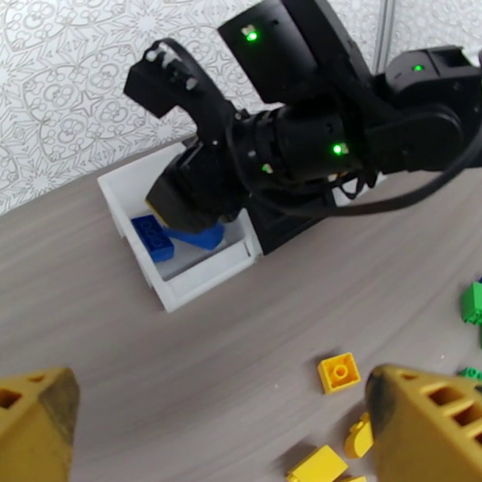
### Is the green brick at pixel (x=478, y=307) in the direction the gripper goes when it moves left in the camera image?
No

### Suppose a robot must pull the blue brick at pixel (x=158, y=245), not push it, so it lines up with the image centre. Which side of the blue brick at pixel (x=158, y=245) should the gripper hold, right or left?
Right

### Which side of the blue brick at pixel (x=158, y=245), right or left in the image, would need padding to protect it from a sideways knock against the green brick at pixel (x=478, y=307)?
Right

